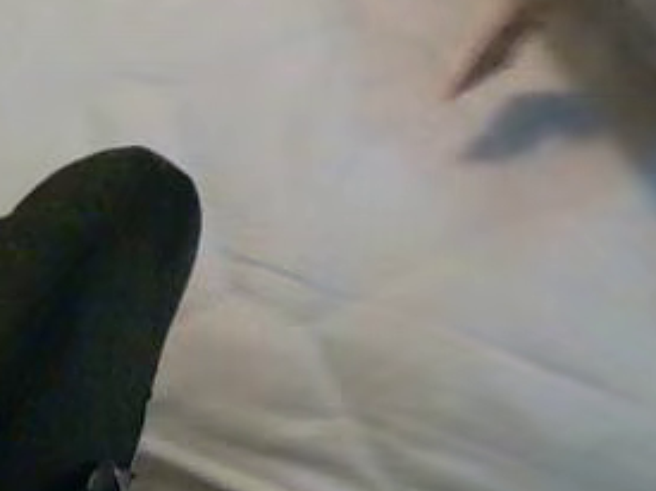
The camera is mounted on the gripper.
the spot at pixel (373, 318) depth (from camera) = 34.2cm
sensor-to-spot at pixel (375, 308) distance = 34.3cm
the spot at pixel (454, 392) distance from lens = 32.7cm
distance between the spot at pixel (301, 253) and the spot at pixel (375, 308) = 3.5cm
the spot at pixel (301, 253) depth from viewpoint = 35.6cm
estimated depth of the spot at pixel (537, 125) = 34.5cm
